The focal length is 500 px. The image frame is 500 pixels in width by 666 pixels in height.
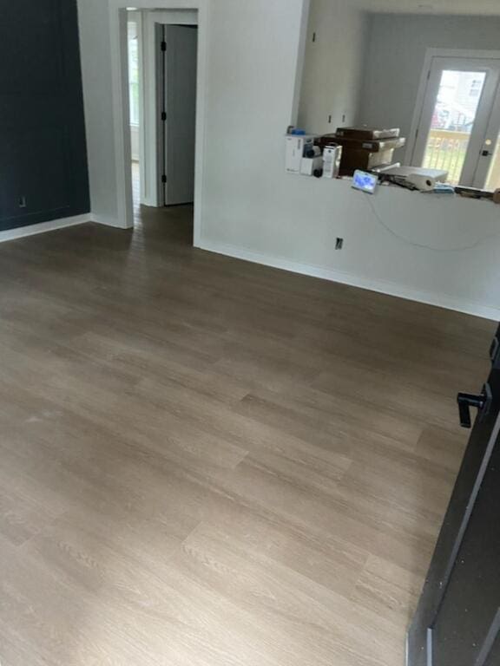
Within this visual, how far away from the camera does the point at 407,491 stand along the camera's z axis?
2.09m

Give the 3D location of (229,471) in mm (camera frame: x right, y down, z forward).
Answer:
(-87, 591, 2113)

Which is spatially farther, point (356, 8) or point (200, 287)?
point (356, 8)

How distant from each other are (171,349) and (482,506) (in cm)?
228

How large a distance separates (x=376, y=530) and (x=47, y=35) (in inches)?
194

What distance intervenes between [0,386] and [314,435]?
162 centimetres

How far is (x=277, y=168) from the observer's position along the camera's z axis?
4.29m

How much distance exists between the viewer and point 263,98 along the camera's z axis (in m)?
4.12

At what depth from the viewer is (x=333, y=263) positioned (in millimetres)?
4363

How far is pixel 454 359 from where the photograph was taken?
322 cm

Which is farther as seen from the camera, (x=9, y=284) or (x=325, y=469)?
(x=9, y=284)

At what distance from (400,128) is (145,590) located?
263 inches

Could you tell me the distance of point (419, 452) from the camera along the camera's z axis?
7.66ft

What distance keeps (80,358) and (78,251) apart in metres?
2.08

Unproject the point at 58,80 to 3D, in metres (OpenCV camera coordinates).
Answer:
(-1.83, -2.42, 4.73)

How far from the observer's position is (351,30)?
574cm

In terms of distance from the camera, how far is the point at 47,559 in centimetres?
166

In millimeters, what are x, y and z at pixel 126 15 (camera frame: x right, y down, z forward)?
(-1136, -2920, 4547)

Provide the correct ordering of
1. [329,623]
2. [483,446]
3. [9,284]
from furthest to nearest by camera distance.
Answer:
[9,284]
[329,623]
[483,446]

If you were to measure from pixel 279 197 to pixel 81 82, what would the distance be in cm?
242

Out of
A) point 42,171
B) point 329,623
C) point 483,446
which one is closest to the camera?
point 483,446

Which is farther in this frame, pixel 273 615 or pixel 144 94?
pixel 144 94

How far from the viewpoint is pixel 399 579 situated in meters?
1.69
